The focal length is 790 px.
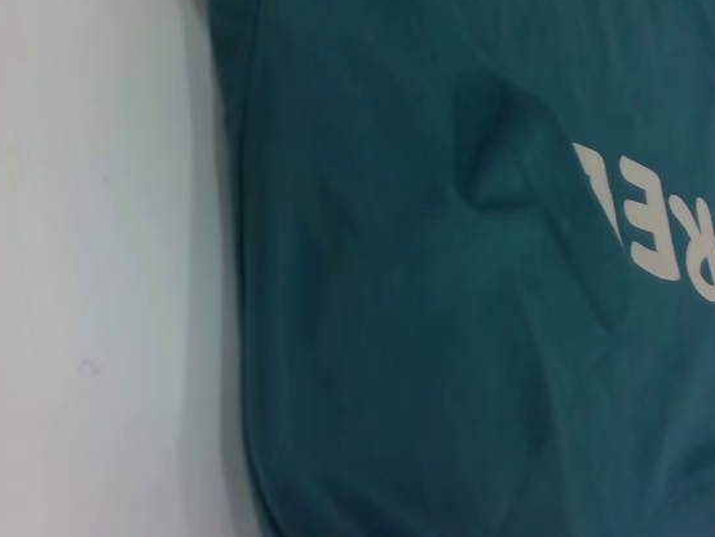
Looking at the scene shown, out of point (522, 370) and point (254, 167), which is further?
point (522, 370)

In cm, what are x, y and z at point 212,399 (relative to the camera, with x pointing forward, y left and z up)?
(19.9, 3.7, -3.3)

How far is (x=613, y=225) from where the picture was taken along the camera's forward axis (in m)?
0.331

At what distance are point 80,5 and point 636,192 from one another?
0.246 m

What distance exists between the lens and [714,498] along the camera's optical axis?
321 millimetres

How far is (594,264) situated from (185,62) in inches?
6.79

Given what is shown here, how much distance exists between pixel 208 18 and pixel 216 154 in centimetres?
4.4

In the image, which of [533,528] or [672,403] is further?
[672,403]

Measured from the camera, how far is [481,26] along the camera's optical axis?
0.314m

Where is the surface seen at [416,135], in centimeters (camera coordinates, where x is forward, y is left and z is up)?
(26.6, -2.0, 4.5)

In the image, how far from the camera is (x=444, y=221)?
260mm

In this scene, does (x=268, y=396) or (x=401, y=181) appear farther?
(x=401, y=181)

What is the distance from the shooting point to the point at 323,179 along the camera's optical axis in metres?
0.231

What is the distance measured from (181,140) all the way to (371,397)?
0.089m

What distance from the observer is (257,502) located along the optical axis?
0.199 meters

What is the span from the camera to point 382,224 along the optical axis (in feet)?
0.795

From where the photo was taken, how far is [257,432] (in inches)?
7.84
